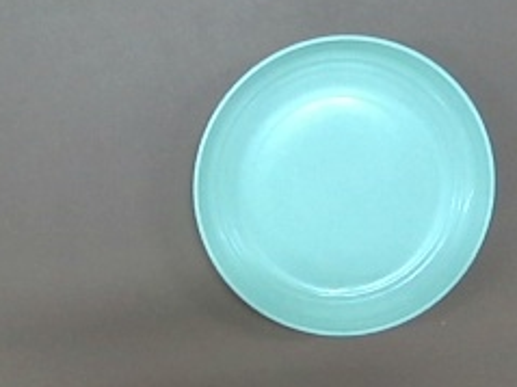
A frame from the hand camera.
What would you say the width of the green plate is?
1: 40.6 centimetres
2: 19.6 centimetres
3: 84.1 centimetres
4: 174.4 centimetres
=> 2
